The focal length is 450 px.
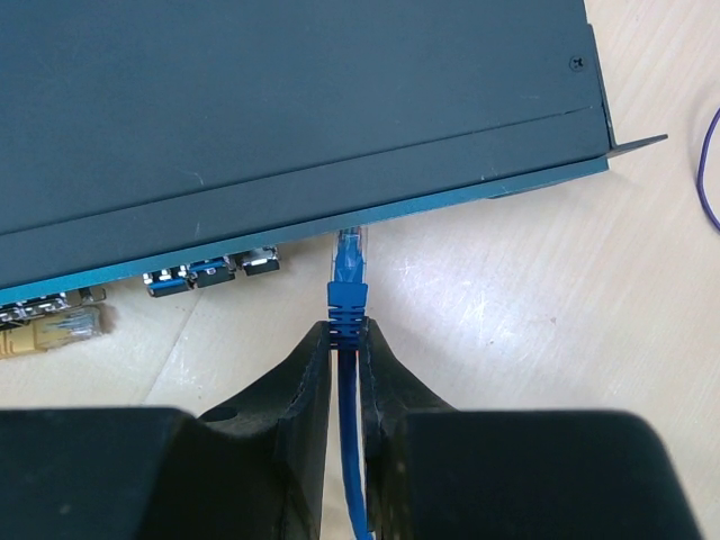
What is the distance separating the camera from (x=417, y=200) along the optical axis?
14.4cm

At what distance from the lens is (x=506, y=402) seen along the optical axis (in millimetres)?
193

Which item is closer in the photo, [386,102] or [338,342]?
[338,342]

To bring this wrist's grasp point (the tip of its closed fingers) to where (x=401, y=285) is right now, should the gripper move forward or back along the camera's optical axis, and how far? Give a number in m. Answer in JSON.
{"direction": "forward", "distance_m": 0.039}

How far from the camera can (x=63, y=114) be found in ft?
0.44

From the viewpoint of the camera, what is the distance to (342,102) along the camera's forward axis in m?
0.14

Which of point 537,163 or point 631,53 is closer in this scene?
point 537,163

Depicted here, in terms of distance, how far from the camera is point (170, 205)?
136 mm

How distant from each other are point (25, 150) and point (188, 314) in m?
0.08

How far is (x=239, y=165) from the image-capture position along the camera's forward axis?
138 millimetres

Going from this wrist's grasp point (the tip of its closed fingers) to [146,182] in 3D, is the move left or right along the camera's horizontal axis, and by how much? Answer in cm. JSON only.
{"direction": "left", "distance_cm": 6.1}

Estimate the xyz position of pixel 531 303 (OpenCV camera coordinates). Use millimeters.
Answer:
(73, 13, 192)

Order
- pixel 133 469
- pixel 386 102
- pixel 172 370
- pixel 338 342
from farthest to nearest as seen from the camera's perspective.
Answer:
pixel 172 370 > pixel 386 102 > pixel 338 342 > pixel 133 469

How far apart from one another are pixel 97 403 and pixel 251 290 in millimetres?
78

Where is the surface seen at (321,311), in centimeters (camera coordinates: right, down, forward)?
(-1.7, 1.6, 18.6)

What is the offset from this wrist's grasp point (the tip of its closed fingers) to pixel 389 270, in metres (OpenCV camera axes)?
(0.017, -0.020, 0.038)

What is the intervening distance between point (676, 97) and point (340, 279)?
17.4 centimetres

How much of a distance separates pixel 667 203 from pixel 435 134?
12.5 centimetres

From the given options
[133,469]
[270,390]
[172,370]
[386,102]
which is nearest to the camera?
[133,469]

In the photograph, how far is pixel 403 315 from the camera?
0.618ft

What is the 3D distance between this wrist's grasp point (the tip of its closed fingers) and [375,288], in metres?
0.04

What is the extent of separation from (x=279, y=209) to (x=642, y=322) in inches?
6.56

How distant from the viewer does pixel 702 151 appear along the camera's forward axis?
19.5cm

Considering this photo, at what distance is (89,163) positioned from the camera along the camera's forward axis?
0.13m

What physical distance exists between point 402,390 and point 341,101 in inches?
3.72

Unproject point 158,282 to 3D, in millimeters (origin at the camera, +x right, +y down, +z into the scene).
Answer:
(-67, 3, 146)

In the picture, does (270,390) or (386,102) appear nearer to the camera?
(270,390)
